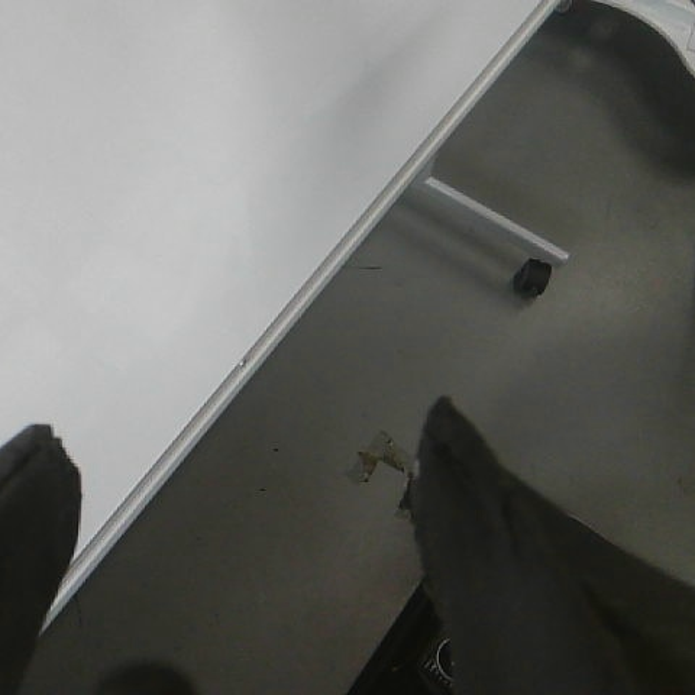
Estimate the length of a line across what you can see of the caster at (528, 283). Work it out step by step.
Real size ≈ 6.9 cm
Endpoints: (522, 296), (540, 261)
Size in pixels = √((540 - 522)² + (296 - 261)²) = 39 px
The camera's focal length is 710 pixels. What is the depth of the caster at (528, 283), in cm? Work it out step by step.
Distance from the camera = focal length · real size / size in pixels = 710 · 6.9 / 39 = 125.6 cm
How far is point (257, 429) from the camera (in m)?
1.19
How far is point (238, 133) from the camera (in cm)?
44.9
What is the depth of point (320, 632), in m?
1.06
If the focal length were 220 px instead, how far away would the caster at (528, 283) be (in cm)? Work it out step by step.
Distance from the camera = focal length · real size / size in pixels = 220 · 6.9 / 39 = 38.9 cm
